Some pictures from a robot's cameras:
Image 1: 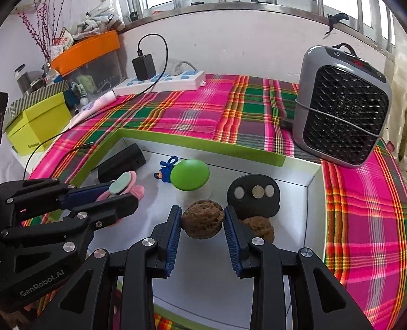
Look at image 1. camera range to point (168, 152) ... 0.187 m
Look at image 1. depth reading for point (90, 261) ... 0.054 m
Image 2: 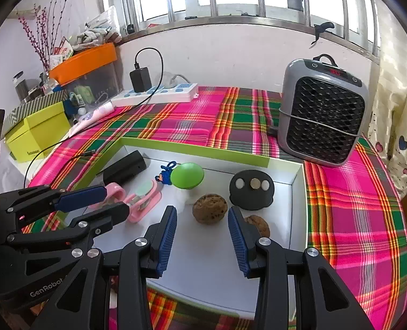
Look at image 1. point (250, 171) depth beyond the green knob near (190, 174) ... 0.026 m
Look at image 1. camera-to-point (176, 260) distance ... 0.116 m
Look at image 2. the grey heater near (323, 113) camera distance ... 0.142 m
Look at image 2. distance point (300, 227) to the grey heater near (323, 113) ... 0.125 m
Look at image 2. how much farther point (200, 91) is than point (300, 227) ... 0.292 m
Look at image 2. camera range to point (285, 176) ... 0.165 m
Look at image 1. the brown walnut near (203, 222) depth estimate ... 0.101 m
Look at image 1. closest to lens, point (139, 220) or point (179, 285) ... Point (179, 285)
